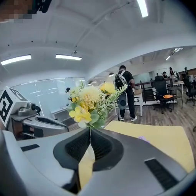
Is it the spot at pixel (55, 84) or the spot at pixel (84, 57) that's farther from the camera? spot at pixel (84, 57)
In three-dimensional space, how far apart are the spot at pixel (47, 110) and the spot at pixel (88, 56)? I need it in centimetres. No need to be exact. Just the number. 438
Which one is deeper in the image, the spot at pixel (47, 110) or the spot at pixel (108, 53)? spot at pixel (108, 53)
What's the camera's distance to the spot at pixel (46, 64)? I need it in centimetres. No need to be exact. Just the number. 237
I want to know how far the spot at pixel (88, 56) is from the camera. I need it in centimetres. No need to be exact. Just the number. 363
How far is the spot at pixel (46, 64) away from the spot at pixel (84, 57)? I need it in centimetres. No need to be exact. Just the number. 257
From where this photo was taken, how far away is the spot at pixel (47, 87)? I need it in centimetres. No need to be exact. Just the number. 245
